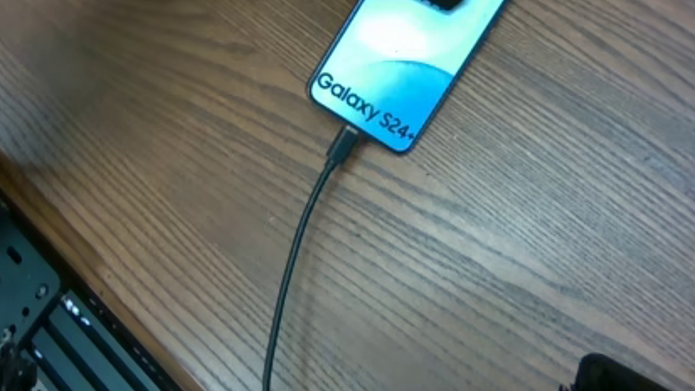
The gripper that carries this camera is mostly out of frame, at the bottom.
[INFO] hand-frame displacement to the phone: 56mm right; 8mm up; 262mm forward
